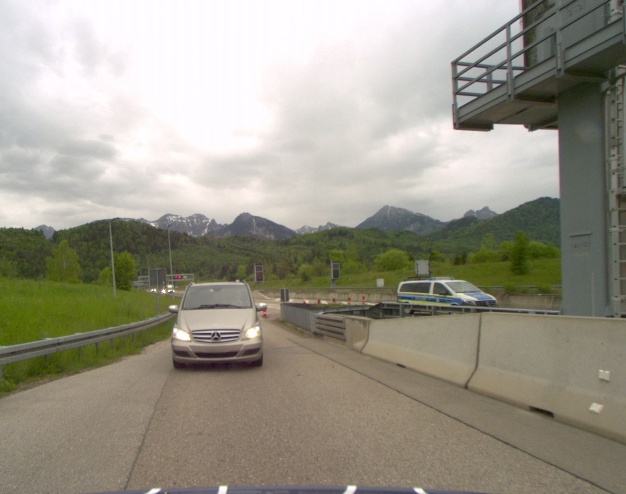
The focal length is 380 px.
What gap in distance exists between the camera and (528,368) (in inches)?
209

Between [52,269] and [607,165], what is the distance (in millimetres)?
63736

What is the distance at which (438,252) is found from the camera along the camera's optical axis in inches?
2644

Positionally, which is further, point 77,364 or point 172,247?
point 172,247

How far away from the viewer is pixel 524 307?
24.7 metres

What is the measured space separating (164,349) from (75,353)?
3995 millimetres

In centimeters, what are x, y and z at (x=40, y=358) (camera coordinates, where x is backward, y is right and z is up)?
(-610, -520, -208)

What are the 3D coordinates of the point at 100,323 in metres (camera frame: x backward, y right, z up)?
(-13.71, -8.62, -3.01)

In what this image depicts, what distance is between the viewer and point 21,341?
850 centimetres

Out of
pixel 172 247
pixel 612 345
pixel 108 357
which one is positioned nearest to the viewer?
pixel 612 345

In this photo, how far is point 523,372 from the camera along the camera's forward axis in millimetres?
5404

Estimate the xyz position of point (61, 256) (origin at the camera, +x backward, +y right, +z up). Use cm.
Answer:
(-5242, -3919, -105)

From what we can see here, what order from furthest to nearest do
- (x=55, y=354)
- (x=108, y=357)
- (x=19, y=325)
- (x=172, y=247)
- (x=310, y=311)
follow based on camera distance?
(x=172, y=247), (x=310, y=311), (x=19, y=325), (x=108, y=357), (x=55, y=354)

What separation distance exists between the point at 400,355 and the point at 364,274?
7561cm

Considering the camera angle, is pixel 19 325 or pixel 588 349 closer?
pixel 588 349

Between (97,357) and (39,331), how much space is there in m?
2.67

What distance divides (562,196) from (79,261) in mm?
61753

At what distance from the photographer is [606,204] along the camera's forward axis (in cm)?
760

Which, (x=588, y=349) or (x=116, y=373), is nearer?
(x=588, y=349)

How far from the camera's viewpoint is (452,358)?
21.9 feet

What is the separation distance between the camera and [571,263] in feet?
26.0

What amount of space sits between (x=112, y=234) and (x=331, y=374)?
74.5 feet

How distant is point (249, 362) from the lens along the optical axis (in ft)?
23.1
